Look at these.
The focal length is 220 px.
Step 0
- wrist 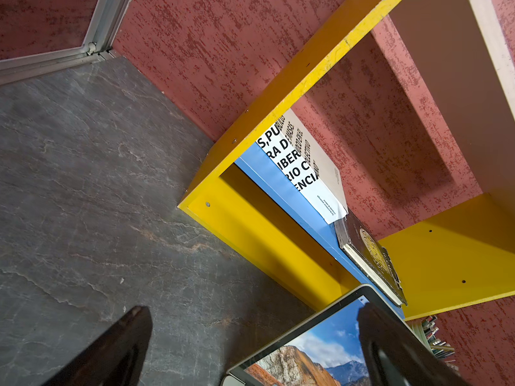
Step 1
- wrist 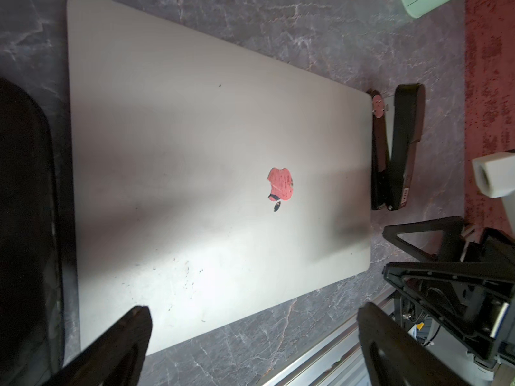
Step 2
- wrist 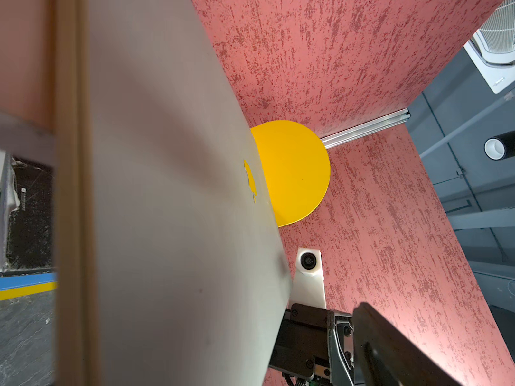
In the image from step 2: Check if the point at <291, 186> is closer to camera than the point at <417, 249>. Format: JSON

{"answer": true}

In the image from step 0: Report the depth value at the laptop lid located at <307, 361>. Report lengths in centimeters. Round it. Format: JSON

{"answer_cm": 27}

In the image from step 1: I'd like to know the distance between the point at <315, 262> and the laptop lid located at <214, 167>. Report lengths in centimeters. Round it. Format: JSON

{"answer_cm": 15}

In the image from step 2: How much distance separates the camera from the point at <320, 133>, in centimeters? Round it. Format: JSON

{"answer_cm": 78}

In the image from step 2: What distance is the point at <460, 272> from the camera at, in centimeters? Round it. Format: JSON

{"answer_cm": 70}

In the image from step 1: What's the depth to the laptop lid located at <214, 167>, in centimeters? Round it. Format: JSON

{"answer_cm": 17}

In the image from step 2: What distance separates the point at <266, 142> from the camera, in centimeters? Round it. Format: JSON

{"answer_cm": 44}

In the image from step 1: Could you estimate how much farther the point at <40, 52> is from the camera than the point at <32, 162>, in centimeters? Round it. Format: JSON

{"answer_cm": 2}

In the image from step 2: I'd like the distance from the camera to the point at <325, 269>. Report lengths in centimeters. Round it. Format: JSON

{"answer_cm": 77}

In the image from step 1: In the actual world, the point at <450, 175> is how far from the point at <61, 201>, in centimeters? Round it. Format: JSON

{"answer_cm": 63}

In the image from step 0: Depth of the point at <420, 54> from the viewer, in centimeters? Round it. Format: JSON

{"answer_cm": 34}

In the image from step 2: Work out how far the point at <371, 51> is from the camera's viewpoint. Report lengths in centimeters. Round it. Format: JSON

{"answer_cm": 44}

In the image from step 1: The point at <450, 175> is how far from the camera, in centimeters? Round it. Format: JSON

{"answer_cm": 47}

